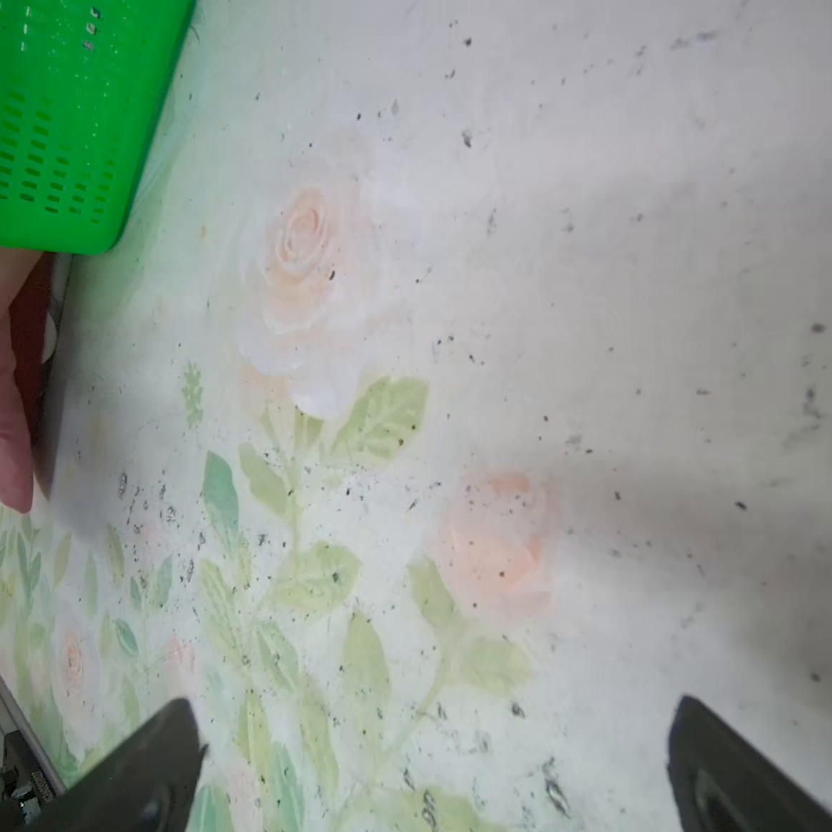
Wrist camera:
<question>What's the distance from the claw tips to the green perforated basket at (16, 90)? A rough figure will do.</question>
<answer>13 inches</answer>
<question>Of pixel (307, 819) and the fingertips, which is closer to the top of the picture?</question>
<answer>the fingertips</answer>
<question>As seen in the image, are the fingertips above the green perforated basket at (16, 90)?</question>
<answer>no</answer>
